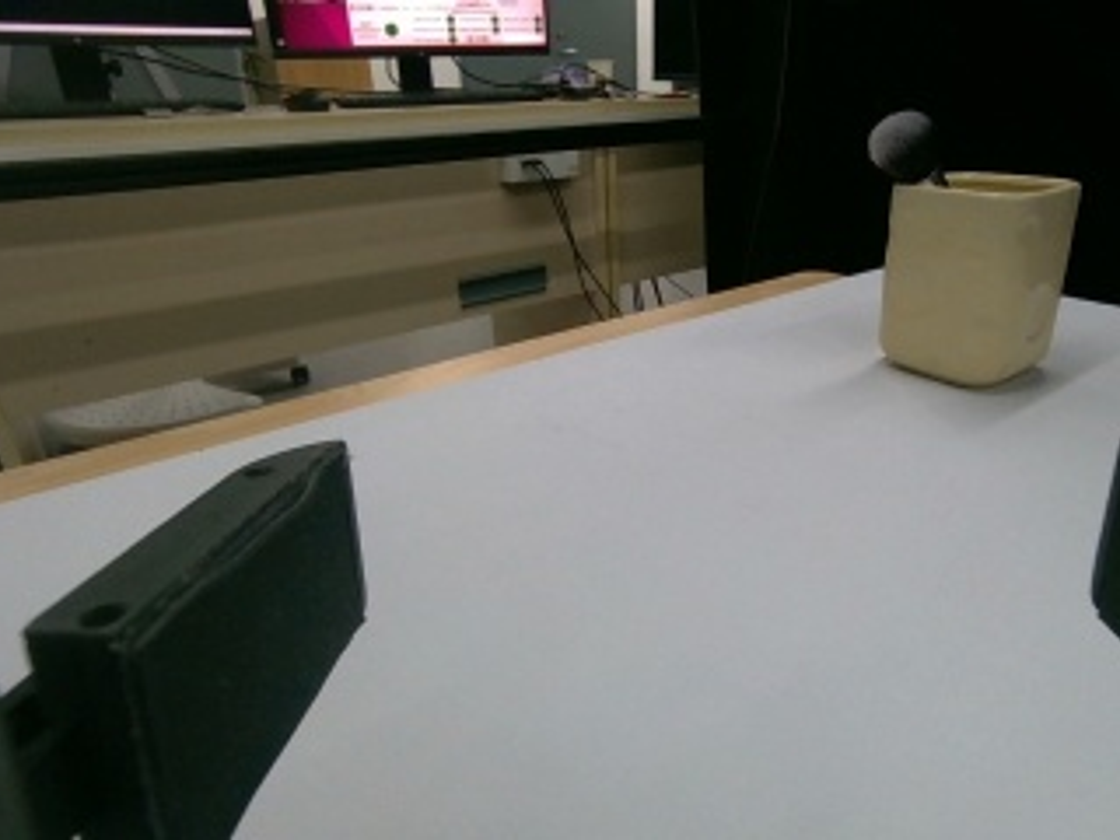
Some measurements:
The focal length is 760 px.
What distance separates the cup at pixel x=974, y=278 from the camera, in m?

0.404 m.

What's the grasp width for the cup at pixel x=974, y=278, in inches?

3.7 in.

